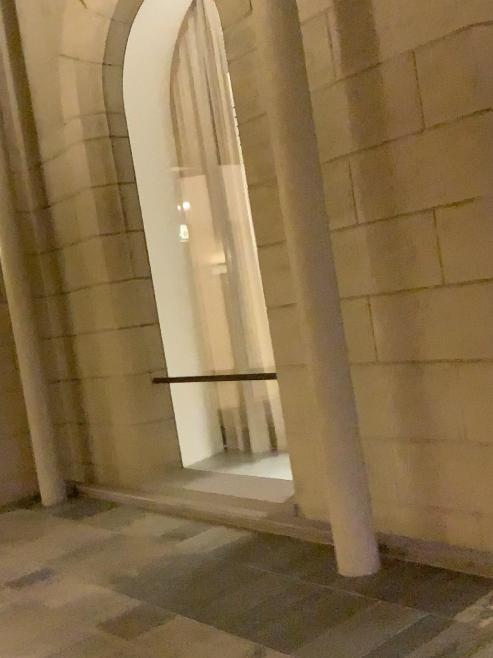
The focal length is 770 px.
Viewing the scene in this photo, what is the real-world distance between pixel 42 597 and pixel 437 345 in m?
2.52

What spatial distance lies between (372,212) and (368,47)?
2.79 ft

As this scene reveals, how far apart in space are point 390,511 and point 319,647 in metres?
1.35

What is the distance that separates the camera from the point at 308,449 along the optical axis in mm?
4743

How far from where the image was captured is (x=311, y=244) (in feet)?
12.3

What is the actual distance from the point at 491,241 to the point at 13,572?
3.34 metres

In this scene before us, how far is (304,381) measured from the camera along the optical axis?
4631 mm

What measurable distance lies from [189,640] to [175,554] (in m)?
1.19

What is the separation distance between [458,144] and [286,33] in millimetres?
992

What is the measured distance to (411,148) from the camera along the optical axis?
3916 millimetres

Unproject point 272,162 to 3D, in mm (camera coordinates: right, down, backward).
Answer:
(151, -979, -4523)

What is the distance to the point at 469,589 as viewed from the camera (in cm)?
346

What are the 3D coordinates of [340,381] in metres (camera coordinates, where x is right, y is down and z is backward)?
(0.46, 0.26, -3.73)

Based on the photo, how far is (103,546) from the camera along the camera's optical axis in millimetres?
4851

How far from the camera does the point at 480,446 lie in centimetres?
387

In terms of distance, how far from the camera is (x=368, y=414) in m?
4.39

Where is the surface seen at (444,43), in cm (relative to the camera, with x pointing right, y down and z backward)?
(95, -136, -370)

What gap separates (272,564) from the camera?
13.5 ft
